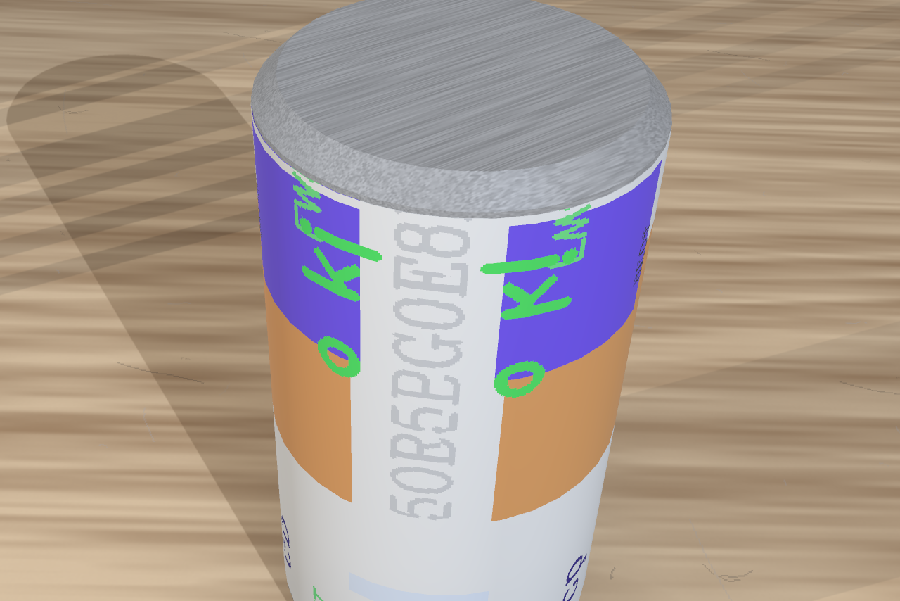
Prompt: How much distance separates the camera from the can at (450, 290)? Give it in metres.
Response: 0.163 m

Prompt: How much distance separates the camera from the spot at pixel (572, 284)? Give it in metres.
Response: 0.169 m

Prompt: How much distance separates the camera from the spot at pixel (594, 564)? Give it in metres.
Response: 0.257 m

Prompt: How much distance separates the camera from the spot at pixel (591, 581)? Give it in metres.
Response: 0.253 m

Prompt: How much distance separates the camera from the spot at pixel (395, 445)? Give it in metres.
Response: 0.185 m

